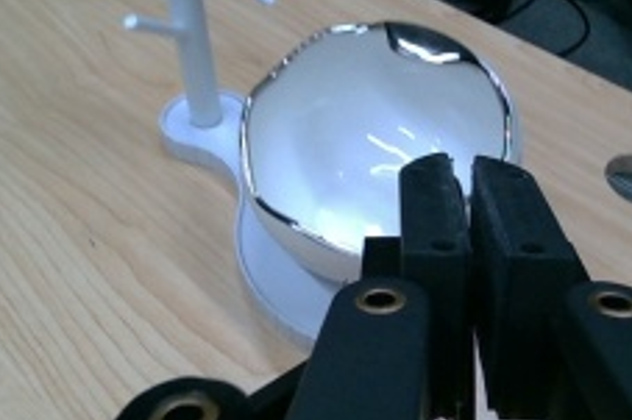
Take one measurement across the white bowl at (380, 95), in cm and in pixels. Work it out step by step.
Actual span ≈ 12.2 cm
Edge pixels: (258, 213), (471, 56)
Apparent span = √((471 - 258)² + (213 - 56)²) = 265 px
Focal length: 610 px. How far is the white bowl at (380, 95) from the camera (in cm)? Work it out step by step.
Depth = focal length × actual span / apparent span = 610 × 12.2 / 265 = 28.1 cm
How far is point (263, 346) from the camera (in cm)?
30.1
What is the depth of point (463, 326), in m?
0.083
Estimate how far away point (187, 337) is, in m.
0.301
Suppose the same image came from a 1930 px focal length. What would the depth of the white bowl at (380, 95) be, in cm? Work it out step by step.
Depth = focal length × actual span / apparent span = 1930 × 12.2 / 265 = 88.9 cm
